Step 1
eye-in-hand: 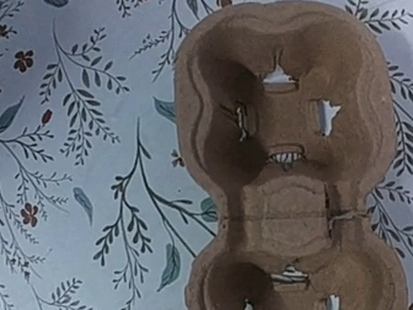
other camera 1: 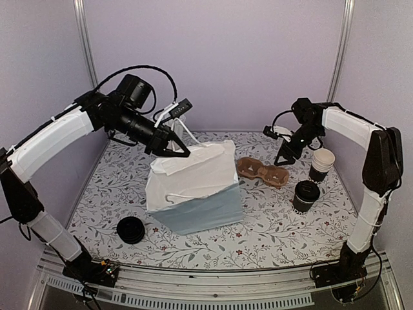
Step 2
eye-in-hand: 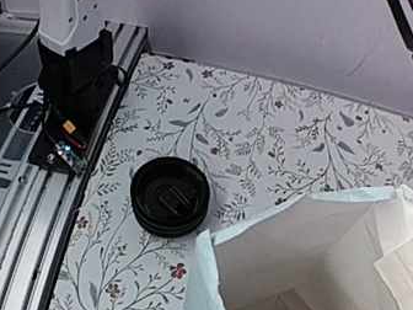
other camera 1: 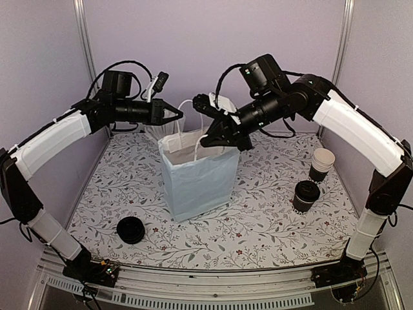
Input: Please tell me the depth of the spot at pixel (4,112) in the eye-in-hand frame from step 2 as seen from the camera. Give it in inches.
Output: It's roughly 22 inches from the lens.
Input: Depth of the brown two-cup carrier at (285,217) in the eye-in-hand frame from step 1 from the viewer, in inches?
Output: It's roughly 7 inches from the lens.
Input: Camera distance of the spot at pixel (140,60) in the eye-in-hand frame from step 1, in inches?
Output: Roughly 10 inches.
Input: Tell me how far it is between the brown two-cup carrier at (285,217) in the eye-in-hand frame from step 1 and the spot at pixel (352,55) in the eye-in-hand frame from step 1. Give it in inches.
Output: I'd say 3 inches.
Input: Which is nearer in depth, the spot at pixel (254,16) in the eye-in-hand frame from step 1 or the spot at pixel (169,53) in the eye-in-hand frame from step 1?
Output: The spot at pixel (254,16) in the eye-in-hand frame from step 1 is nearer the lens.
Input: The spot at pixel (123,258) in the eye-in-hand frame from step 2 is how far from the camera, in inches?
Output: 18 inches from the camera.
